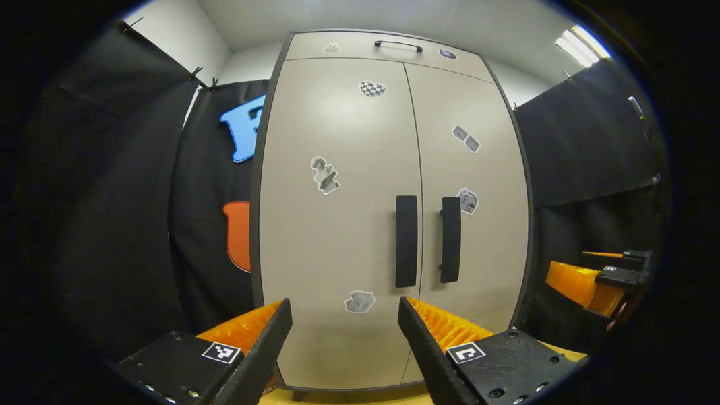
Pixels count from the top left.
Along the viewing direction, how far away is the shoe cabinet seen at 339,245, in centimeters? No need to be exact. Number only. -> 30
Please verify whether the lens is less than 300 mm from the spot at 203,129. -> Nope.
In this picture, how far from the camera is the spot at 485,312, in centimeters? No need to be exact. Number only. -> 30
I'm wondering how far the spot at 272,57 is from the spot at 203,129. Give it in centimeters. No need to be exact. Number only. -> 51
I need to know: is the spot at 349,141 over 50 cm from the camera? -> Nope.
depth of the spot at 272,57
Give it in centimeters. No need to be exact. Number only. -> 76
